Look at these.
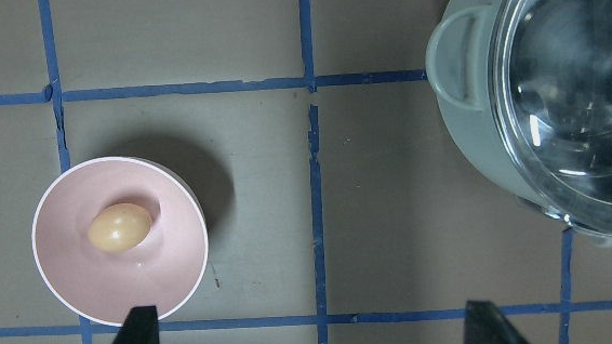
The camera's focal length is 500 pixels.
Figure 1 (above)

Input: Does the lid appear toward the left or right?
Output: Right.
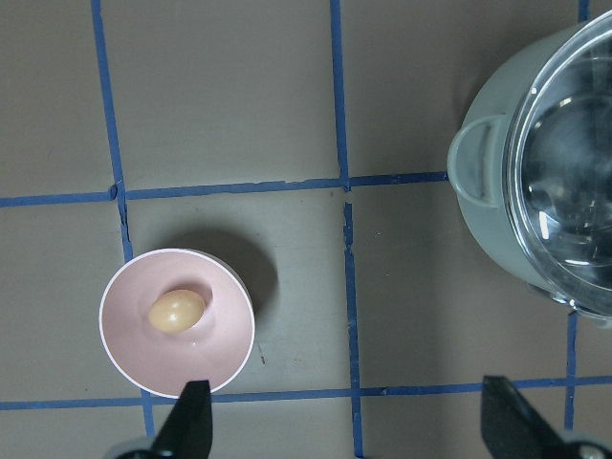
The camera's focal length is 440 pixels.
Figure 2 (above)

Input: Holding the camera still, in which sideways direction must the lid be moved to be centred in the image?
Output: Left.
